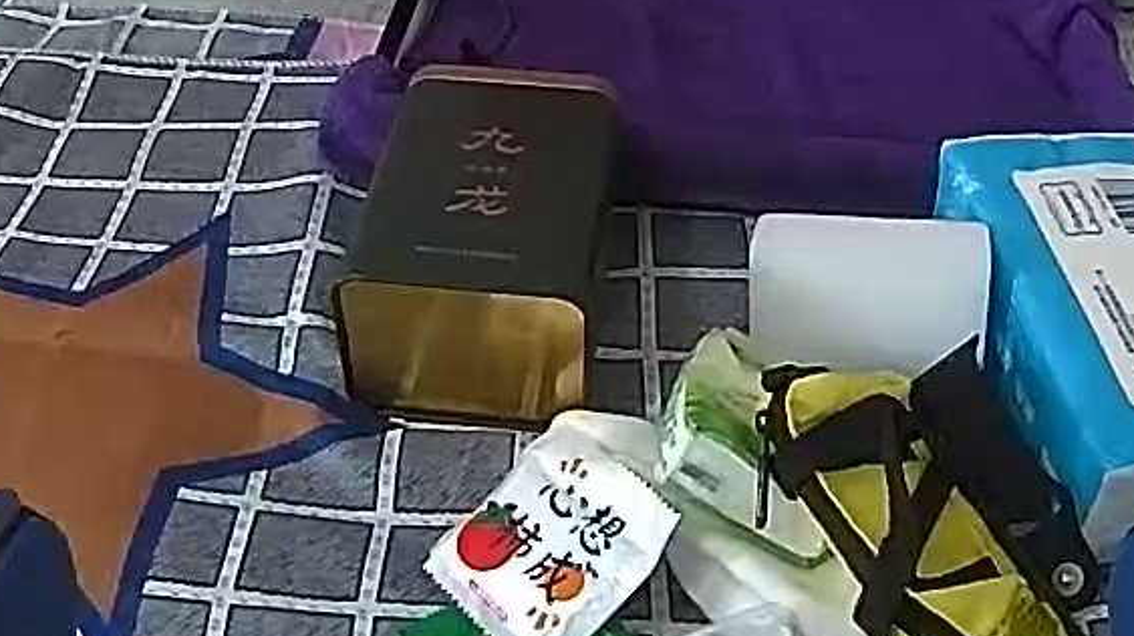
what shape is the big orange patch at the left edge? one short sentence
It's a star with a dark blue outline.
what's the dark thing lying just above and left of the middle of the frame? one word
tin
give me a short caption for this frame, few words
Assorted packaged items on checked cloth
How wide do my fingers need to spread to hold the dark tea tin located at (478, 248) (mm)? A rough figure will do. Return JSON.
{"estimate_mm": 76}
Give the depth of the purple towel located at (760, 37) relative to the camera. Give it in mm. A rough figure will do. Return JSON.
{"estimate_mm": 591}
